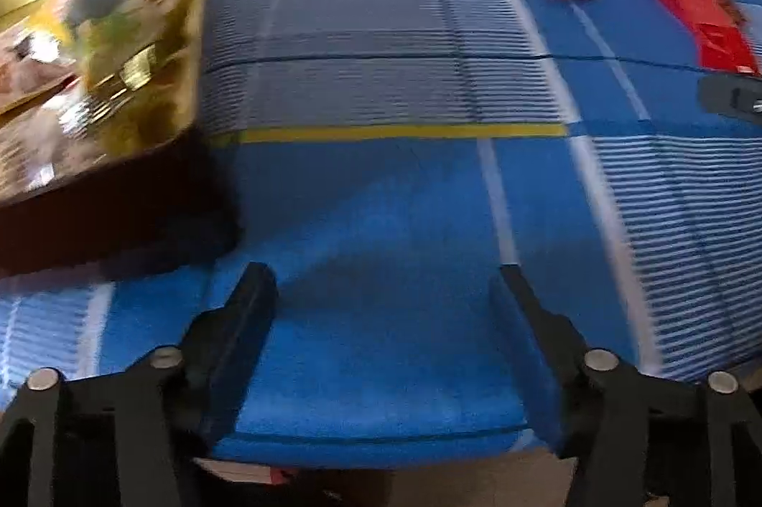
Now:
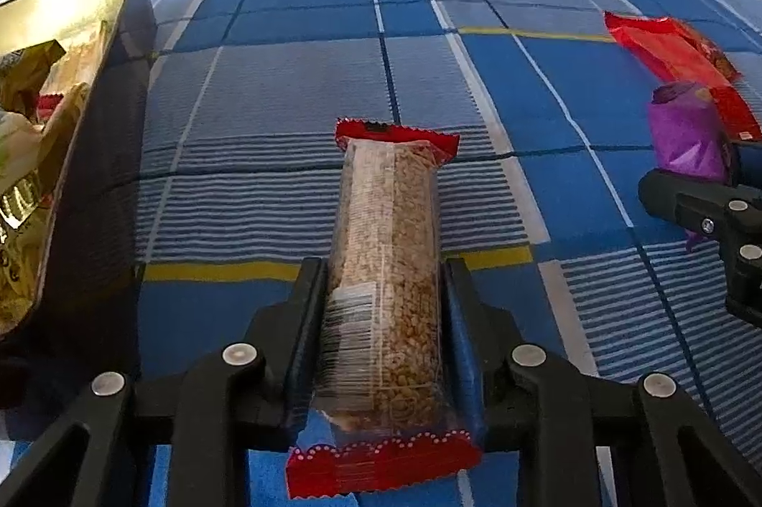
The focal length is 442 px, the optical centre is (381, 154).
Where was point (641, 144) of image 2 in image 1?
[658, 62]
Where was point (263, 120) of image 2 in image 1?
[335, 19]
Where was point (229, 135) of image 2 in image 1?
[306, 31]
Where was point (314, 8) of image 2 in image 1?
out of view
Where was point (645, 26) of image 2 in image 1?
out of view
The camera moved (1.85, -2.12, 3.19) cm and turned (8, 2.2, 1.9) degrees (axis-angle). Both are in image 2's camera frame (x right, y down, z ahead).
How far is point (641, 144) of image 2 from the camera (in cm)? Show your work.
Same point in image 1: (658, 62)
Lens distortion: too large to triangulate
Estimated depth ~ 17.7 cm
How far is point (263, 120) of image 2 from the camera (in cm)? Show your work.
Same point in image 1: (335, 19)
Lens distortion: small
With the camera's turn undone = (335, 19) rotated by (-8, -2.2, -1.9) degrees = (316, 85)
Shift in x = 316 - 263 = 53 px
Pixels from centre = 316 - 381 = -65 px
Depth = (focal length * move right - pixels from centre * move ahead) / shift = (442 * 1.85 - (-65) * 3.19) / 53 = (817.7 - (-207.35)) / 53 = 1025.05 / 53 = 19.3 cm
